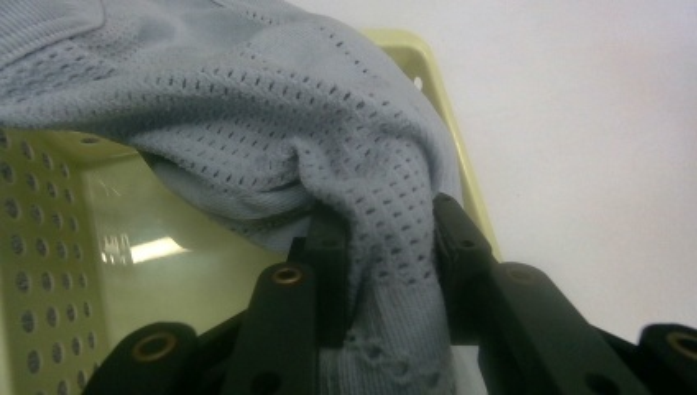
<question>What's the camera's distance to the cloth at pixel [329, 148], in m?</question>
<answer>0.097m</answer>
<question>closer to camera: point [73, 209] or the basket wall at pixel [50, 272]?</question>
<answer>the basket wall at pixel [50, 272]</answer>
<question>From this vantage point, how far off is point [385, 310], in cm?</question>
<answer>8.1cm</answer>
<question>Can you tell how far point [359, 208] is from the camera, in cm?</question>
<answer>8.7cm</answer>
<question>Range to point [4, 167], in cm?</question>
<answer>14.3cm</answer>
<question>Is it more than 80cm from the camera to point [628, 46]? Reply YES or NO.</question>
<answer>NO</answer>
